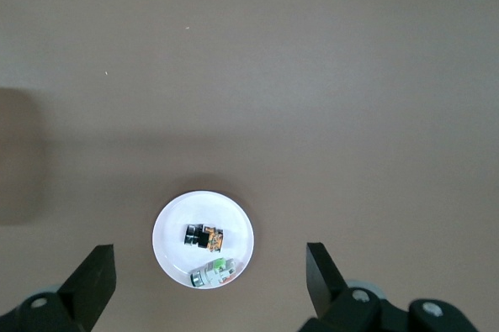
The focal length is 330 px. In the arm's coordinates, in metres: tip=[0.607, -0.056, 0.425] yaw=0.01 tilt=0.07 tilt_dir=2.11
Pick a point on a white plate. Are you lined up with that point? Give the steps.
White plate: pixel (208, 208)
Going straight down, the gripper lands at: (231, 150)
Gap right in the picture: about -0.045 m
Gap up in the picture: about -0.106 m
Picture right, in the arm's axes = (cos(yaw), sin(yaw)) = (cos(0.01), sin(0.01)) = (1.000, 0.010)
Picture up, in the arm's axes = (-sin(yaw), cos(yaw)) = (-0.010, 1.000)
Move = gap right * picture right + gap up * picture up = -0.045 * (1.000, 0.010) + (-0.106) * (-0.010, 1.000) = (-0.044, -0.106) m
Goal = tip + move = (0.607, -0.056) + (-0.044, -0.106) = (0.563, -0.162) m
Distance to move = sqrt((-0.044)^2 + (-0.106)^2) = 0.115 m
Lined up (within 0.02 m)? 0.115 >= 0.02, so no
